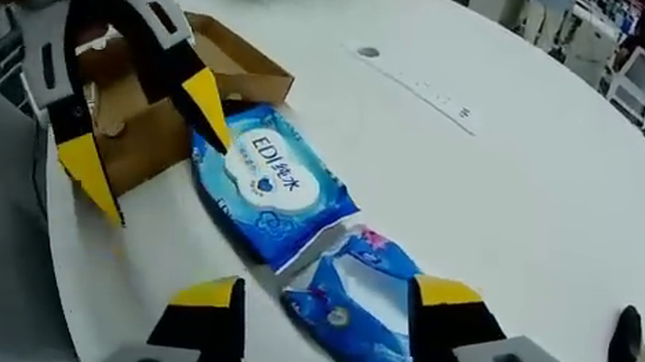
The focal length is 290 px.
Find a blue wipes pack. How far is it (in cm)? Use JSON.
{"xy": [297, 226], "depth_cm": 23.8}
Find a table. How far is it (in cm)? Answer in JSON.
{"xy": [505, 185], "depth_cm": 32.7}
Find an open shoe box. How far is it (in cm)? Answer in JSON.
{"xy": [145, 146], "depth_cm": 27.6}
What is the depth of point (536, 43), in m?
1.97
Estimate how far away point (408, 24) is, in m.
0.64
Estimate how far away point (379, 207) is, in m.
0.30
